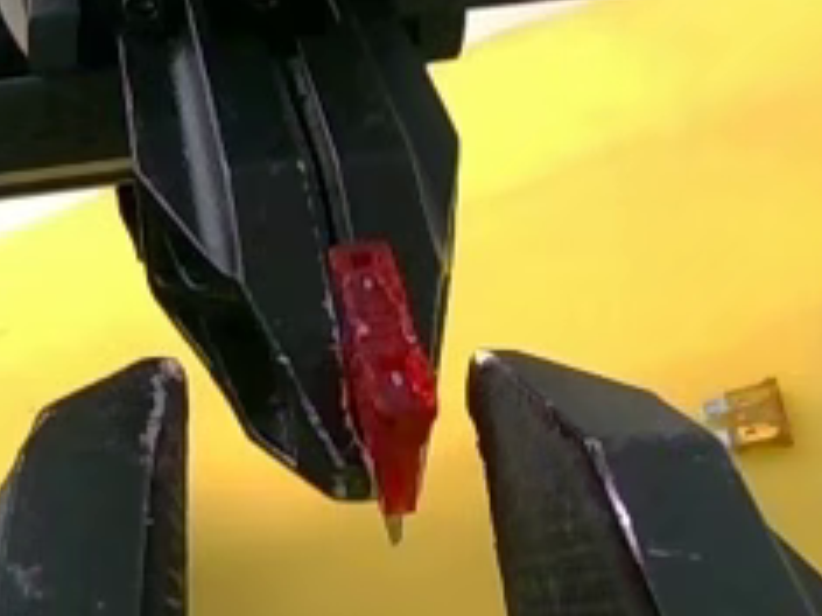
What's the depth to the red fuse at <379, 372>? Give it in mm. 107 millimeters
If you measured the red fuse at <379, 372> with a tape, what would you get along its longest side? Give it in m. 0.024 meters
